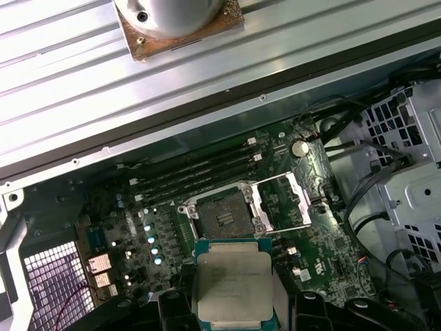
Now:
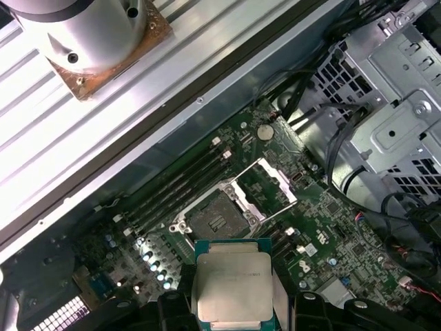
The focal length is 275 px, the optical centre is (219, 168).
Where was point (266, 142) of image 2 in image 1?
[297, 158]
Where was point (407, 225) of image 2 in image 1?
[407, 285]
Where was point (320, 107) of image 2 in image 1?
[360, 143]
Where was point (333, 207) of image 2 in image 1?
[340, 242]
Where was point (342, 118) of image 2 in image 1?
[377, 160]
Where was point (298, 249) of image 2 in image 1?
[294, 270]
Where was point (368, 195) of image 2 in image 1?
[377, 243]
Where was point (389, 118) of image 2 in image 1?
[430, 176]
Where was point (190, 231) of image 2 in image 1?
[197, 217]
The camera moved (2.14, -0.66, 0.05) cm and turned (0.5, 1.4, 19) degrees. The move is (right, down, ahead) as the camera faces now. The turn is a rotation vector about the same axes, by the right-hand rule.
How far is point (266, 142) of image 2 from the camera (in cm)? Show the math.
Match in image 1: (297, 158)
Lens distortion: small
With the camera's turn undone = (297, 158) rotated by (-0.5, -1.4, -19) degrees = (283, 137)
Shift in x = 283 − 266 = 17 px
Pixels from centre = 283 − 219 = 64 px
Depth = (focal length × move right − pixels from centre × move ahead) / shift = (275 × 2.14 − 64 × 0.05) / 17 = (588.5 − 3.2) / 17 = 585.3 / 17 = 34.4 cm
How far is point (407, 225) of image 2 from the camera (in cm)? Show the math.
Match in image 1: (407, 285)
Lens distortion: small
With the camera's turn undone = (407, 285) rotated by (-0.5, -1.4, -19) degrees = (425, 220)
Shift in x = 425 − 407 = 18 px
Pixels from centre = 425 − 219 = 206 px
Depth = (focal length × move right − pixels from centre × move ahead) / shift = (275 × 2.14 − 206 × 0.05) / 18 = (588.5 − 10.3) / 18 = 578.2 / 18 = 32.1 cm
